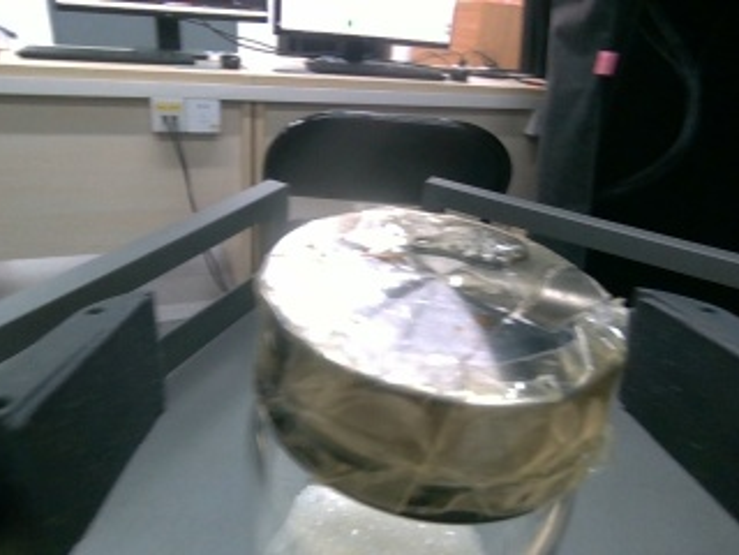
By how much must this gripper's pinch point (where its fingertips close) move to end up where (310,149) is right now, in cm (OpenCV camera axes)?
(-10.8, -23.3, 76.6)

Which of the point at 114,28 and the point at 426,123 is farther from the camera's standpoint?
the point at 114,28

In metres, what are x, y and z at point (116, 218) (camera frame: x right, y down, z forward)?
(-0.713, -0.166, 1.372)

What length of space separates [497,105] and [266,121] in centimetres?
75.2

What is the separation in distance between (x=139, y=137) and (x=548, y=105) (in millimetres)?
1129

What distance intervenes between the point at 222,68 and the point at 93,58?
35.0 cm

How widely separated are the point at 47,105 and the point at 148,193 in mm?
318

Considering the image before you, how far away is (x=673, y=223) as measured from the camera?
4.555 ft

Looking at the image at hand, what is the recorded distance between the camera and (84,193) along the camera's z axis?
1311 millimetres

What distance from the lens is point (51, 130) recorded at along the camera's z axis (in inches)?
47.79

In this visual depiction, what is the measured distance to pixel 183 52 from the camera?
5.080 feet

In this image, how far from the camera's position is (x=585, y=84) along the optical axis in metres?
1.34

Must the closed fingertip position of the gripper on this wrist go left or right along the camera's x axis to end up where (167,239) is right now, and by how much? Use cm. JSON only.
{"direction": "left", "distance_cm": 9.5}

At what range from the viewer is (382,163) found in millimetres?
901

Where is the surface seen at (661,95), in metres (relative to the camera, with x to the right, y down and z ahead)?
(0.755, -0.470, 1.336)

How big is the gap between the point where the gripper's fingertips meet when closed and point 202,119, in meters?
1.39

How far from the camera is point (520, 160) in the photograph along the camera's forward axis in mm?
1767

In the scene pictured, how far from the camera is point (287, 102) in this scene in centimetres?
141.8

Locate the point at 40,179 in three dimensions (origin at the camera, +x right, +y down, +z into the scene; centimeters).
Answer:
(-85.8, -25.6, 125.4)

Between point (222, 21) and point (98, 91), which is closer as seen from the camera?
point (98, 91)

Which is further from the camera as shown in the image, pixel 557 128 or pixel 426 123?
pixel 557 128

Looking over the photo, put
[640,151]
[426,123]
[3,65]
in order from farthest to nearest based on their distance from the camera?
[640,151] > [3,65] > [426,123]

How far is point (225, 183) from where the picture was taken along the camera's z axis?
1452 millimetres

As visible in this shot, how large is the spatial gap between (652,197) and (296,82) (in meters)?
1.03

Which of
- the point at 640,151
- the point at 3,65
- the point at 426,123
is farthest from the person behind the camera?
the point at 640,151

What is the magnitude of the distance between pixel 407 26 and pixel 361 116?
3.367 ft
